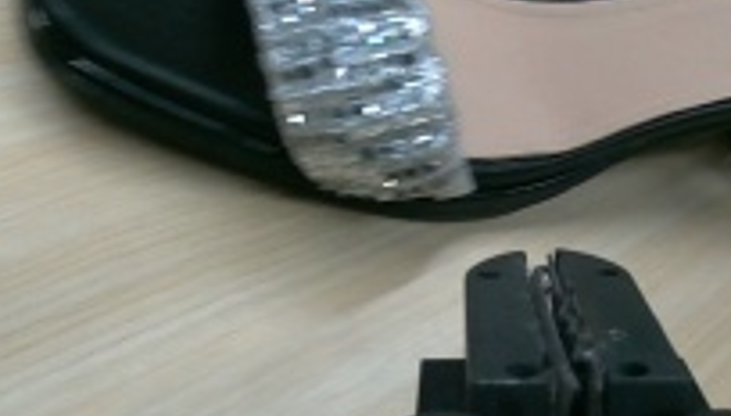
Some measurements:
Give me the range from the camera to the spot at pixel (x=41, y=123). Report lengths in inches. About 6in from the camera.
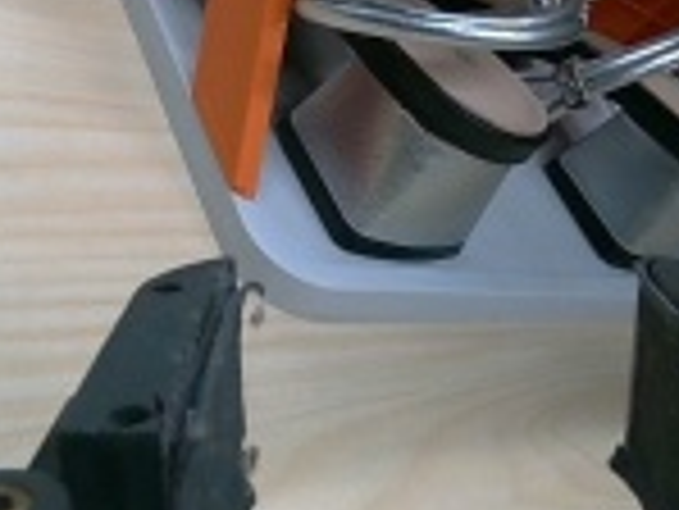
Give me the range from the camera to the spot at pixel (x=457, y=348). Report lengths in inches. About 11in from the camera.
